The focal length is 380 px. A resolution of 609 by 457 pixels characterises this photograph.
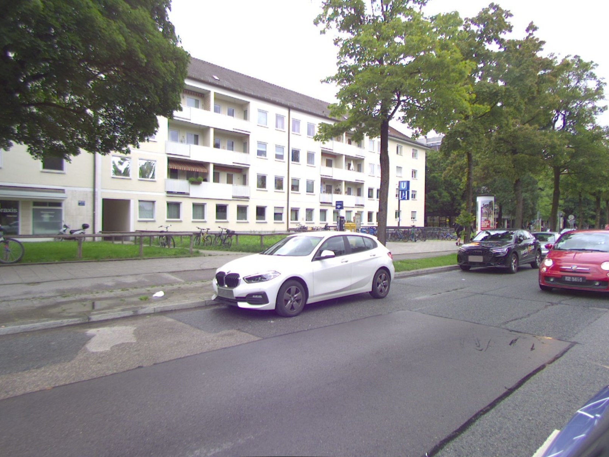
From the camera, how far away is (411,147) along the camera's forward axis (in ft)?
179

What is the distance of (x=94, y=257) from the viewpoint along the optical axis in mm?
11973

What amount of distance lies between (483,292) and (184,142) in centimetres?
2613

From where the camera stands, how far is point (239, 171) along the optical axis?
34.9 m

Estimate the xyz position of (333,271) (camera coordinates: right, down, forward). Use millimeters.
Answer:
(537, 793, 7249)

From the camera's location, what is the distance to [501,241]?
13.7 metres

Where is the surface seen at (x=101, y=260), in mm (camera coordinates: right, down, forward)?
(-6525, 994, 11820)

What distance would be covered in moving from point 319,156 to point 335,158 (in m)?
4.22

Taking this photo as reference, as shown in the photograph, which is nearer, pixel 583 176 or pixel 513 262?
pixel 513 262

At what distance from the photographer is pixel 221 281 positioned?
265 inches

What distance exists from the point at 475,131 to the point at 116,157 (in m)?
22.8

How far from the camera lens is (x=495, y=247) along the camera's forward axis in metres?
13.3

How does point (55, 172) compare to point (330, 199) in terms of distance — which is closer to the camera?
point (55, 172)

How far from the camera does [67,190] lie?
24.0 m

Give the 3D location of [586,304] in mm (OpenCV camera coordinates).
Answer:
(5545, 1446, 7749)

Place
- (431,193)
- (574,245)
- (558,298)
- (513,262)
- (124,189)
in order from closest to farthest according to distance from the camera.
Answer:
1. (558,298)
2. (574,245)
3. (513,262)
4. (124,189)
5. (431,193)

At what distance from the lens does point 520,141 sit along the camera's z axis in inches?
908

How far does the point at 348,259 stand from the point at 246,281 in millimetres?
2269

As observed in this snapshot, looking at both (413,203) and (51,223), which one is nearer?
(51,223)

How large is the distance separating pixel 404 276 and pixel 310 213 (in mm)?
29022

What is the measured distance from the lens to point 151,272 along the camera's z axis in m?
10.1

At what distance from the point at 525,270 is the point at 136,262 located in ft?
43.8

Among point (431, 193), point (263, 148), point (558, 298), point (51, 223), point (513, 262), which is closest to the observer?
point (558, 298)
